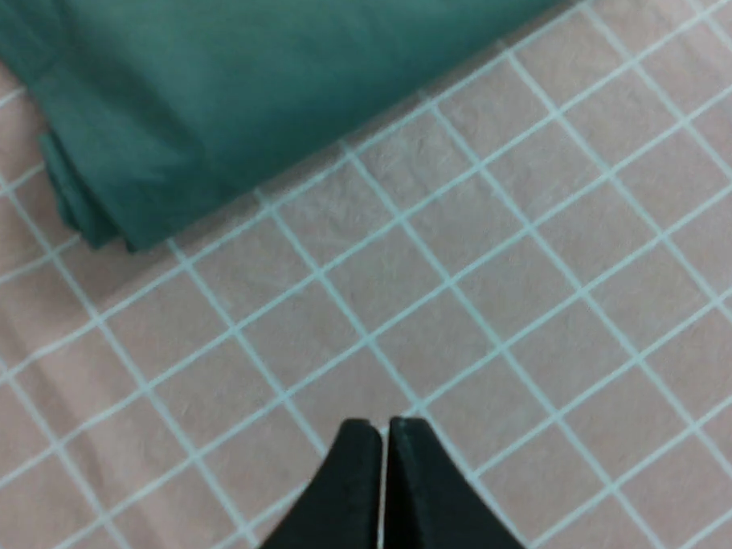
### Please report the distance between the lens and the spot at <589, 104>. A rough figure will do.
36 centimeters

### Please report the distance between the lens and the spot at <357, 338>. A rough figure will do.
33 centimeters

### Please report the distance between the lens and the spot at <122, 288>. A rough figure will do.
34 centimeters

### Please report the distance between the lens and the spot at <517, 287>. A rough figure will do.
34 centimeters

### Please report the distance between the lens and the spot at <398, 76>. A rough figure will do.
31 centimeters

